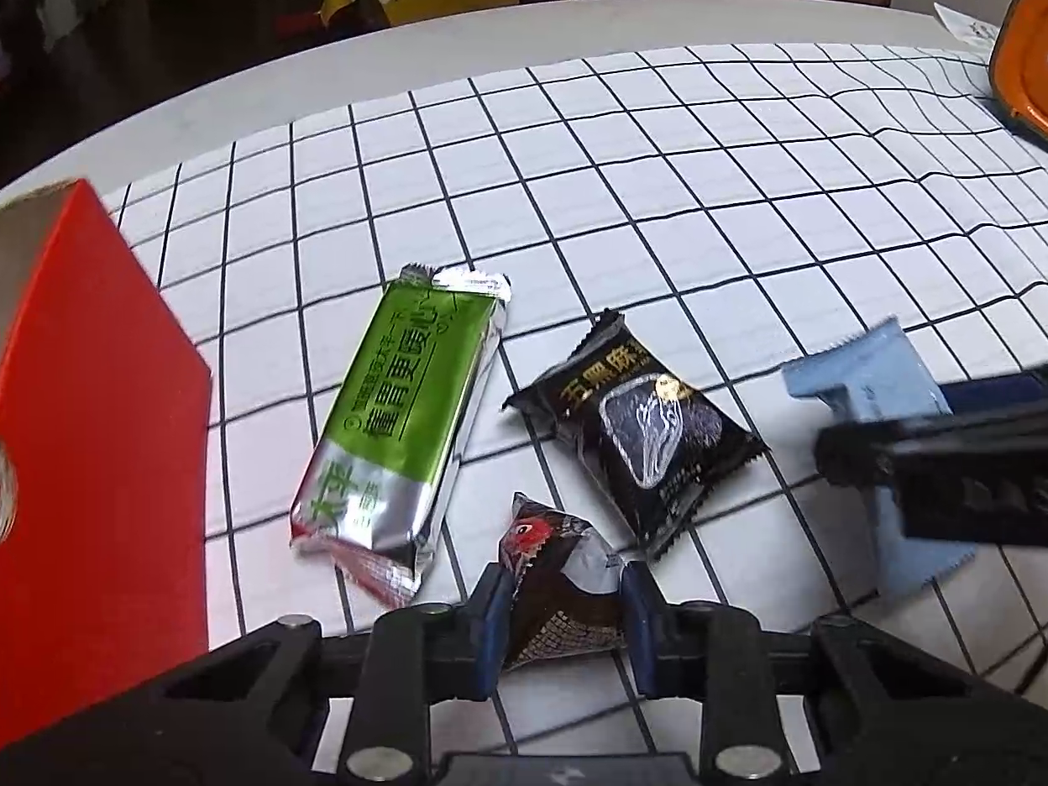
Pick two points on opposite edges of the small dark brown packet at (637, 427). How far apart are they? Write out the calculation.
Real size ≈ 6.0 cm
Edge pixels: (570, 357), (703, 497)
Apparent size = sqrt((703 - 570)^2 + (497 - 357)^2) = 193 px
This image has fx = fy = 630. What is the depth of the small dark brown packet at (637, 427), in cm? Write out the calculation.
Depth = focal length * real size / apparent size = 630 * 6.0 / 193 = 19.6 cm
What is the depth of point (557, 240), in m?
0.271
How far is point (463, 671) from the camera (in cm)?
9.7
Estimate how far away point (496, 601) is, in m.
0.120
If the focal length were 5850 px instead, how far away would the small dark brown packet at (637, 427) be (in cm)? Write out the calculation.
Depth = focal length * real size / apparent size = 5850 * 6.0 / 193 = 181.9 cm
